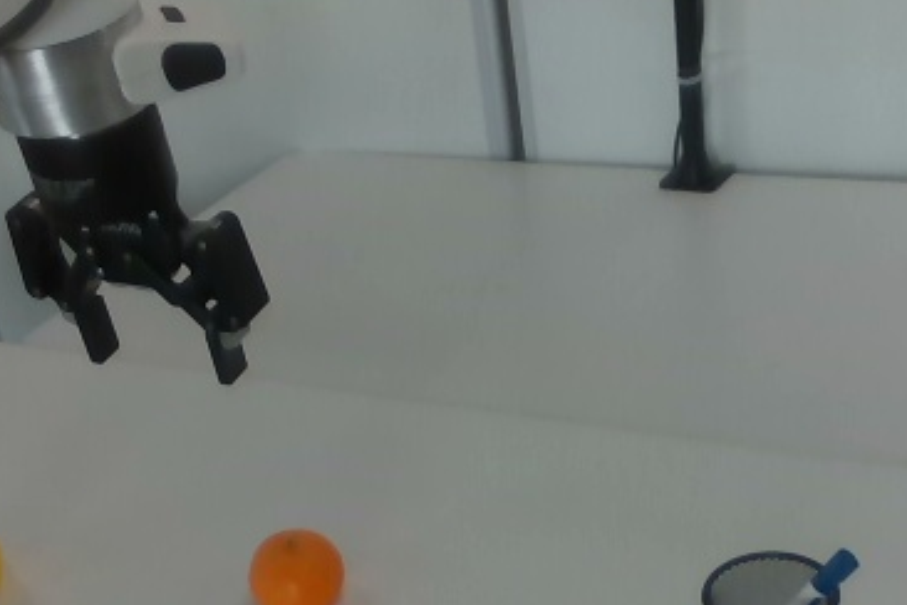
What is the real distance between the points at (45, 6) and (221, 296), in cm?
18.0
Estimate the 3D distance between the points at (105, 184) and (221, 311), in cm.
9.6
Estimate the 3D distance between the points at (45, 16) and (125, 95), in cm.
5.7
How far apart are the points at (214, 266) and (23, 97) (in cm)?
12.9
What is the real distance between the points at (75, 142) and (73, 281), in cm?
9.8
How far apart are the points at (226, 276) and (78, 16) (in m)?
0.15
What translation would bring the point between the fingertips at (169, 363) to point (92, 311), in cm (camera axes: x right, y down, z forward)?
-4.5, -3.1, -0.4
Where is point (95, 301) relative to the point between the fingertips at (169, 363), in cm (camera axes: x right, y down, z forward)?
-4.4, -3.7, -0.2
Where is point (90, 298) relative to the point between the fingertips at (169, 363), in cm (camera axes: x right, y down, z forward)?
-4.6, -3.8, -0.6
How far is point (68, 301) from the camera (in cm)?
88.0
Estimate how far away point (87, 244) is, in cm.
83.3
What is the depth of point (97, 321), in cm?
90.0
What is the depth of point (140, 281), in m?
0.84
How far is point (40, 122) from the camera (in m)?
0.75
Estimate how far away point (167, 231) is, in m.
0.81
